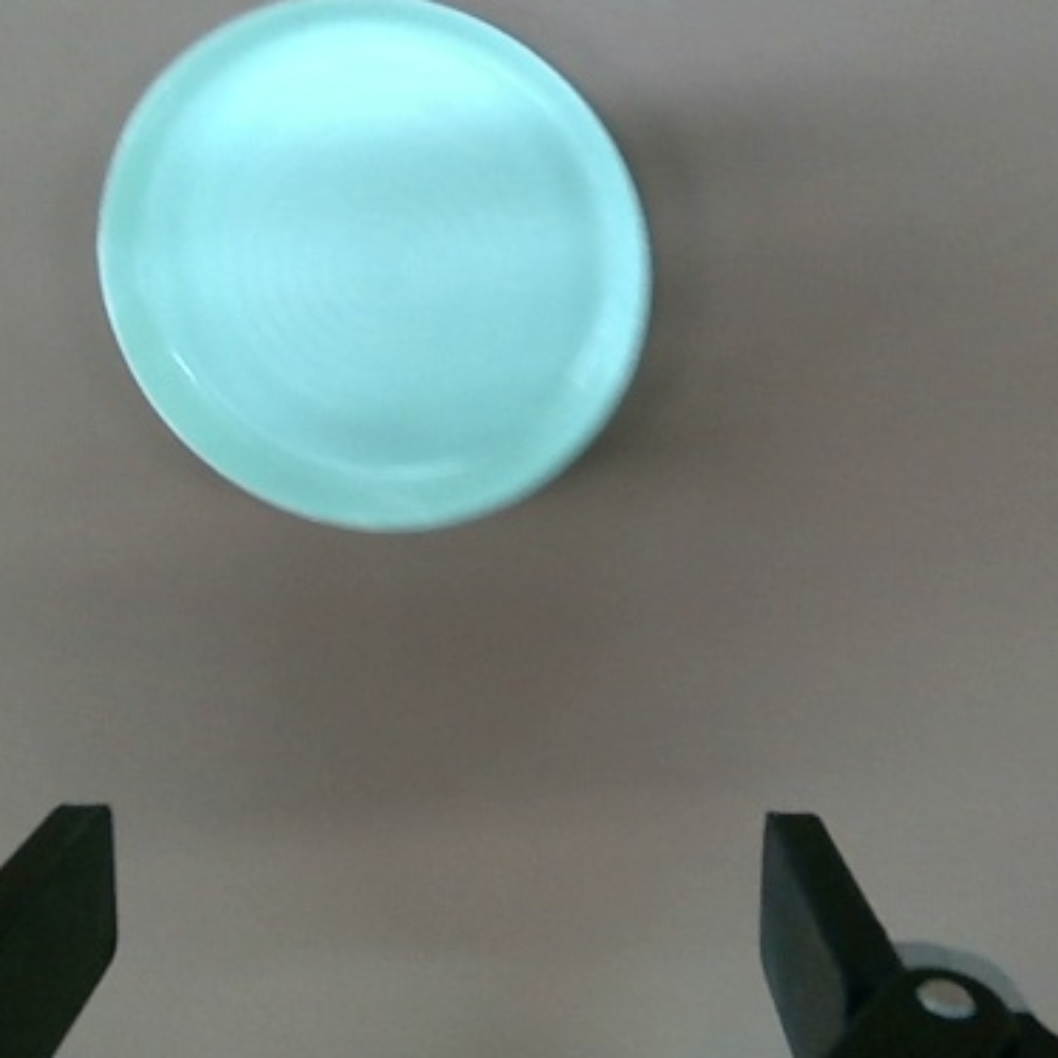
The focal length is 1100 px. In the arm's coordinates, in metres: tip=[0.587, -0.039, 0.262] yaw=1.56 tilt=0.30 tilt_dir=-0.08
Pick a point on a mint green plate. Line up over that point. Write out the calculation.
Mint green plate: at (378, 273)
Going straight down, the gripper lands at: (495, 322)
Error right in the image: about -0.042 m
Error up in the image: about 0.018 m
Image right, in the arm's axes = (cos(yaw), sin(yaw)) = (cos(1.56), sin(1.56)) = (0.011, 1.000)
Image up, in the arm's axes = (-sin(yaw), cos(yaw)) = (-1.000, 0.011)
Move = error right * image right + error up * image up = -0.042 * (0.011, 1.000) + 0.018 * (-1.000, 0.011) = (-0.018, -0.042) m
Target = tip + move = (0.587, -0.039) + (-0.018, -0.042) = (0.569, -0.081) m
Length of the move = sqrt((-0.018)^2 + (-0.042)^2) = 0.046 m
Lined up already (within 0.02 m)? 0.046 >= 0.02, so no
